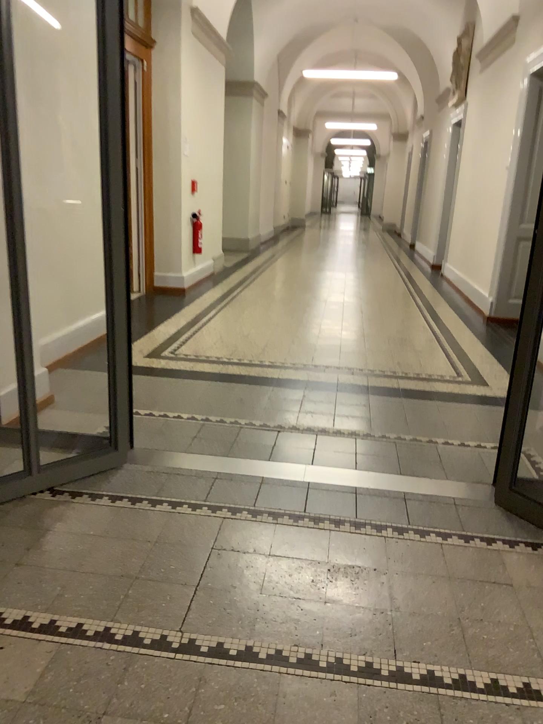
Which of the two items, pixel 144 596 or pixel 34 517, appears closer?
pixel 144 596

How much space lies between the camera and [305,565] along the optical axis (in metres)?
2.01

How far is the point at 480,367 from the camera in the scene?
449 cm

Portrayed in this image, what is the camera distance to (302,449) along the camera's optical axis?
2.93m

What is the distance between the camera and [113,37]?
3.93 m

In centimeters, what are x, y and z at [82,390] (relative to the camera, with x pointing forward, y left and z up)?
(328, 103, -20)

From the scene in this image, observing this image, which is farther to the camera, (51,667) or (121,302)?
(121,302)

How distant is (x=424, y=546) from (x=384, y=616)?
44cm

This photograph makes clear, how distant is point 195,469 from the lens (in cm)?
266

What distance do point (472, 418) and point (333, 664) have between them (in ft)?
6.94

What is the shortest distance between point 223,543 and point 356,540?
0.48 meters

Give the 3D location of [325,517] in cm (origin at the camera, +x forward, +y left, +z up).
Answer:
(233, -21, -63)

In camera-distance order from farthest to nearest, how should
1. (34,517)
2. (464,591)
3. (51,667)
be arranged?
(34,517) → (464,591) → (51,667)

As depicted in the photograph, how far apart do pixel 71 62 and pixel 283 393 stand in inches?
101

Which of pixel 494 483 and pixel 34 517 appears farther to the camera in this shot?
pixel 494 483

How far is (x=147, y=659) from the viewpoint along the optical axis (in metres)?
1.59

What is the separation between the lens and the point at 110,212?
2369 millimetres

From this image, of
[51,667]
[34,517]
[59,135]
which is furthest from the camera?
[59,135]

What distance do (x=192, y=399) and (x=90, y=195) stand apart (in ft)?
5.81

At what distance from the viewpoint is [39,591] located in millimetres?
1829

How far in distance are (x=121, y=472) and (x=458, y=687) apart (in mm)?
1578

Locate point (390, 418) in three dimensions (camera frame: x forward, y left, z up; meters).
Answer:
(3.40, -0.68, -0.37)

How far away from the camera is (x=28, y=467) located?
8.05 ft
